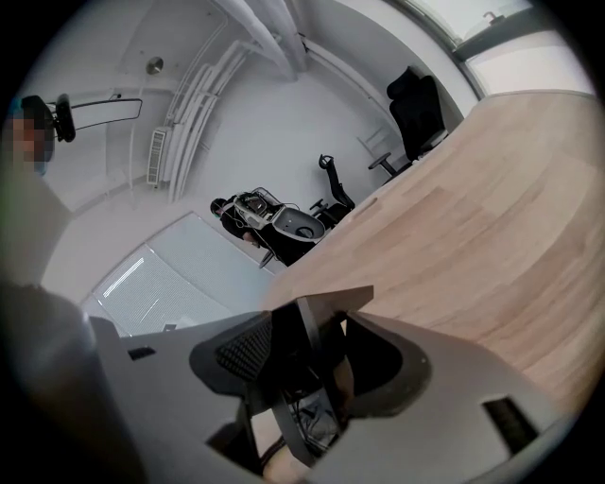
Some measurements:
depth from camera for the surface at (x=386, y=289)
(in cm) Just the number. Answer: 20
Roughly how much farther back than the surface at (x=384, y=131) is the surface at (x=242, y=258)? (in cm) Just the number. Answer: 116
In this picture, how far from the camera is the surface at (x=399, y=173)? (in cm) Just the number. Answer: 98
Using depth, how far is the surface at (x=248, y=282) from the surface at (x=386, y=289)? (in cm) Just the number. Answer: 247
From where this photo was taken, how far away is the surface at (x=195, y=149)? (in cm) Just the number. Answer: 162
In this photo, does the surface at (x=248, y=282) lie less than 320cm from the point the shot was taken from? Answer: Yes
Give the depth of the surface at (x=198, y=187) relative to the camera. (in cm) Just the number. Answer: 217
